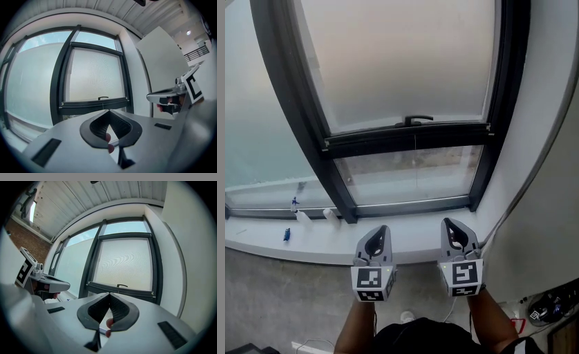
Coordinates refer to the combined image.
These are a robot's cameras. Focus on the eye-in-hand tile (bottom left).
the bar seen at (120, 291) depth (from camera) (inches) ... 20.4
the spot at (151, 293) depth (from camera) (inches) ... 15.7
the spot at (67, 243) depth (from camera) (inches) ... 61.0
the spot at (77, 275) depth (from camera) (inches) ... 33.5
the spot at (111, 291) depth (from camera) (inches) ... 21.3
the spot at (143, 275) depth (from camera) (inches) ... 21.5
